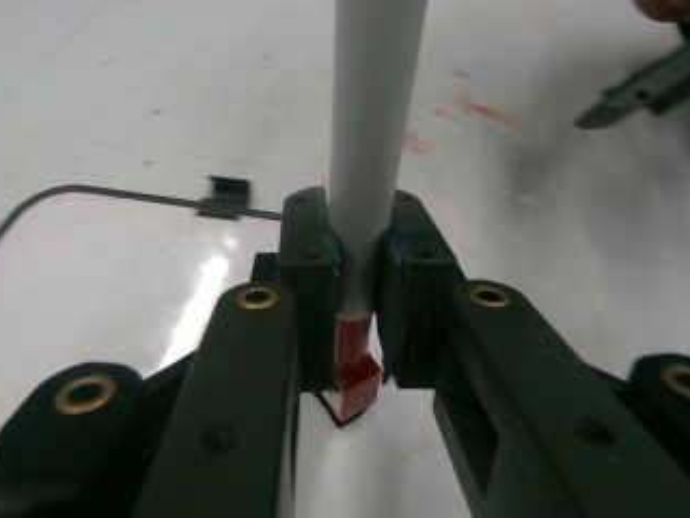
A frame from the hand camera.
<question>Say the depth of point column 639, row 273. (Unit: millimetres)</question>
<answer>169mm</answer>
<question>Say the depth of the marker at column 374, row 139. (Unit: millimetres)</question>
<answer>76mm</answer>
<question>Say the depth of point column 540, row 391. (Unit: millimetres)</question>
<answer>57mm</answer>
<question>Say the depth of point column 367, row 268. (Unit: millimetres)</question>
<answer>95mm</answer>
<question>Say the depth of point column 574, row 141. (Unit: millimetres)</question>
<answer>216mm</answer>
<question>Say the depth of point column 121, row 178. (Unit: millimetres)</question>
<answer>185mm</answer>
